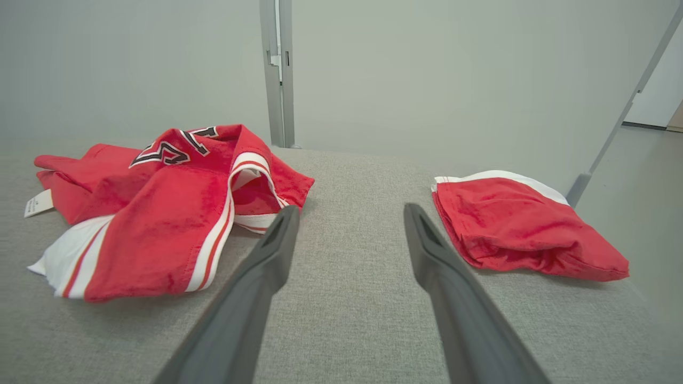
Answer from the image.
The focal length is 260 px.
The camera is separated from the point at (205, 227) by 9 inches.
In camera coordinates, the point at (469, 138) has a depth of 32 inches.
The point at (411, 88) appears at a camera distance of 29 inches.
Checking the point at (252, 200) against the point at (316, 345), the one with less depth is the point at (316, 345).
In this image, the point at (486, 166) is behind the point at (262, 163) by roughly 24 inches.
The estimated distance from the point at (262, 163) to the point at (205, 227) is 3 inches.
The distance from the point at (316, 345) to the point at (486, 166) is 33 inches.
